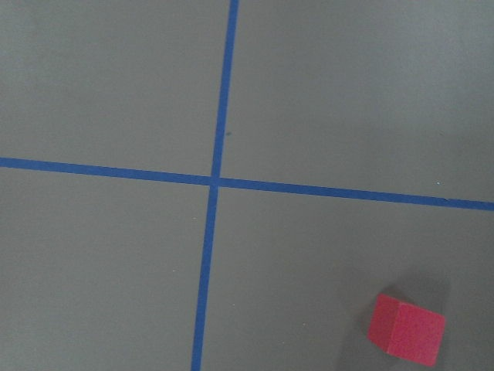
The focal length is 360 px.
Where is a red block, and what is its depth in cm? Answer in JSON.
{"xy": [405, 330], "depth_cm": 36.6}
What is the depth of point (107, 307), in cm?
37.6
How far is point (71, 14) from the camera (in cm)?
39.4
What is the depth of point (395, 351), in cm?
36.5
